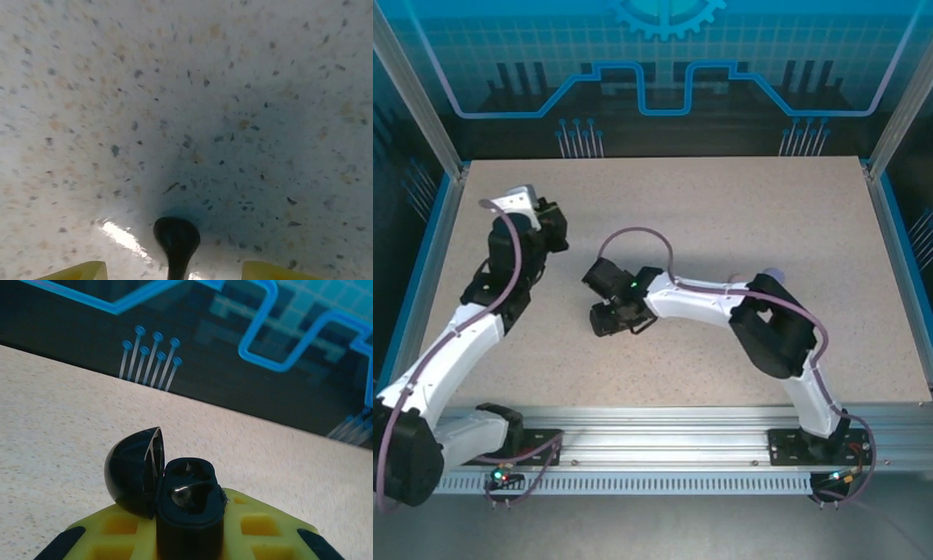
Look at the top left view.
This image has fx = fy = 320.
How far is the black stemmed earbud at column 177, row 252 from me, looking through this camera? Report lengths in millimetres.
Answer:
104 millimetres.
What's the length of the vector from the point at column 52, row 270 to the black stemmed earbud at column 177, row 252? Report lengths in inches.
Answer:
2.3 inches.
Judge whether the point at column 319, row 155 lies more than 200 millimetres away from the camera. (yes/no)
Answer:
No.
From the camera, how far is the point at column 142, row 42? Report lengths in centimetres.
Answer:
11.2 centimetres.
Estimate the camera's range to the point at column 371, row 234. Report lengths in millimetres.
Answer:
101 millimetres.
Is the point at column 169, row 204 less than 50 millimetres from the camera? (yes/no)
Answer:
No.
